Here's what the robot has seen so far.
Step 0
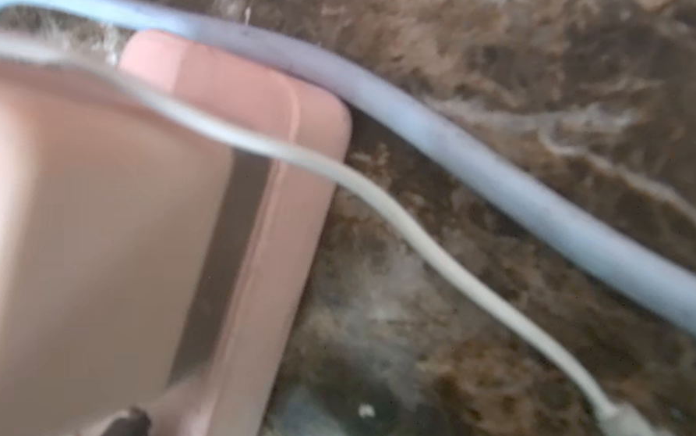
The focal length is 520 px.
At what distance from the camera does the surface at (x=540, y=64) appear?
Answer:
Around 93 millimeters.
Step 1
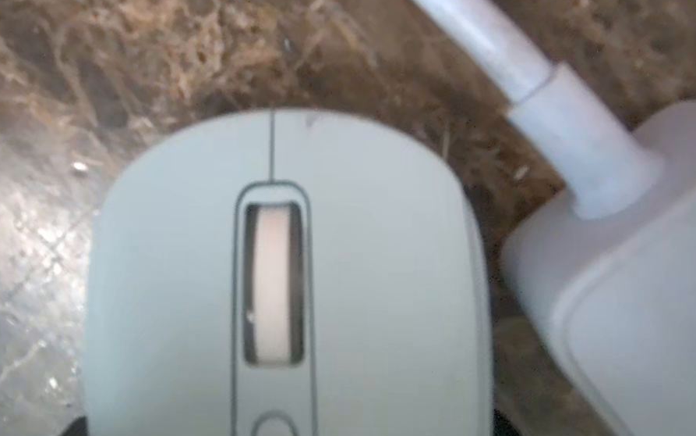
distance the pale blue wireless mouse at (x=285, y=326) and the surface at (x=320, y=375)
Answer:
Around 7 millimeters.
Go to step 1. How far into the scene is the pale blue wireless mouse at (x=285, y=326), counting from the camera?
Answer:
Around 69 millimeters.
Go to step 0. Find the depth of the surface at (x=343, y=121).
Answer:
Around 103 millimeters.
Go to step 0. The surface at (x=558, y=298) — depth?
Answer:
Around 96 millimeters.
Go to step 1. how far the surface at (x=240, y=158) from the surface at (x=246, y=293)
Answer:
Around 17 millimeters.
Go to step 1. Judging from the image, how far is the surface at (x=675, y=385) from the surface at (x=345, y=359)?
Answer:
Around 42 millimeters.
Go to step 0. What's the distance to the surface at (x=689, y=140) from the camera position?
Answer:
Around 86 millimeters.
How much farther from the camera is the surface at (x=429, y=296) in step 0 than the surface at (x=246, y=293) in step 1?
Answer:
36 millimeters.
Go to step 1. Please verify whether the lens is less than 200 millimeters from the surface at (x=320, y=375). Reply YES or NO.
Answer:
YES.
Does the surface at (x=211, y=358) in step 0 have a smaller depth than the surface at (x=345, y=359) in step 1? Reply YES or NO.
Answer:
NO.
